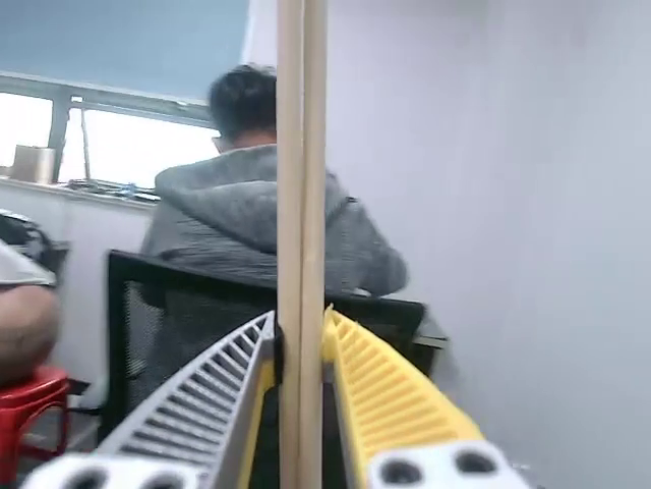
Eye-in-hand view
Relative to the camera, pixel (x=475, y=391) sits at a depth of 1715 millimetres.
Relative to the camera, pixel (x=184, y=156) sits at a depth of 1979 millimetres.
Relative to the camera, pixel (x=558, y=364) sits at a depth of 1368 millimetres.
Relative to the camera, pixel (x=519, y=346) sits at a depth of 1572 millimetres.
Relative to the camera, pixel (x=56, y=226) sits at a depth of 1810 millimetres.
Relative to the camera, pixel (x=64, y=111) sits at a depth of 1920 millimetres.
